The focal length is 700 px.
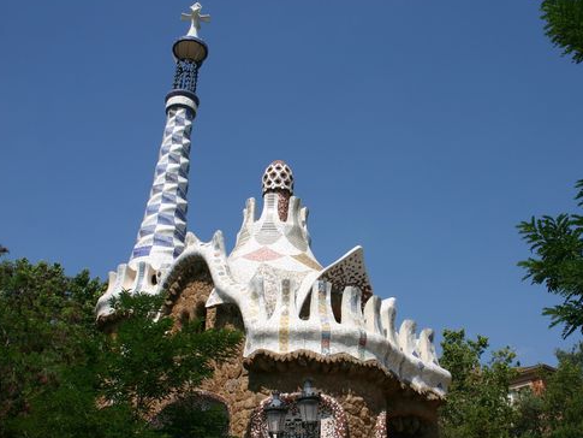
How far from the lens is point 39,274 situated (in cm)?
1880

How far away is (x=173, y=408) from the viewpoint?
29.9ft

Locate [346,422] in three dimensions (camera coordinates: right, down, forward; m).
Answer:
(0.78, 2.87, 9.72)

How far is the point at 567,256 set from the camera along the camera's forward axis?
6.48 metres

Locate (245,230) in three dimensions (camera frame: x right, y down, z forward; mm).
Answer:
(-869, 219, 13242)

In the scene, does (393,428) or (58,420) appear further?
(393,428)

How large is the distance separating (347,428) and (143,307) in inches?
131

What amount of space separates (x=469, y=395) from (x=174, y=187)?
11.4 meters

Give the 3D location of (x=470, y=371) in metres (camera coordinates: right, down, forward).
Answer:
(5.54, 4.71, 21.42)

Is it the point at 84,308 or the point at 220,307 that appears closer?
the point at 220,307

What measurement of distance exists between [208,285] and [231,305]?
2.92ft

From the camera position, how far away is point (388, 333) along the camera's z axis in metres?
11.0

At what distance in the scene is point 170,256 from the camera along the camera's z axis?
14775 mm

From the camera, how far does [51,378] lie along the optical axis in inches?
443

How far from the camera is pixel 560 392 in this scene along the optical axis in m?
24.8

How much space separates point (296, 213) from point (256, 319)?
344 cm

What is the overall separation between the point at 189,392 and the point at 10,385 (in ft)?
13.6

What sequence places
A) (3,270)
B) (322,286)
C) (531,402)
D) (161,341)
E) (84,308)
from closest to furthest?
1. (161,341)
2. (322,286)
3. (3,270)
4. (84,308)
5. (531,402)

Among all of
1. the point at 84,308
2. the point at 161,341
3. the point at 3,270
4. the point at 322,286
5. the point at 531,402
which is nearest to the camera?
the point at 161,341

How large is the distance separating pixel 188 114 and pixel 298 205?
556 cm

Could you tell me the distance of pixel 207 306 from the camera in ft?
36.4

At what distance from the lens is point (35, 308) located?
1498cm

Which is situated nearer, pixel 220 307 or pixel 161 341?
pixel 161 341
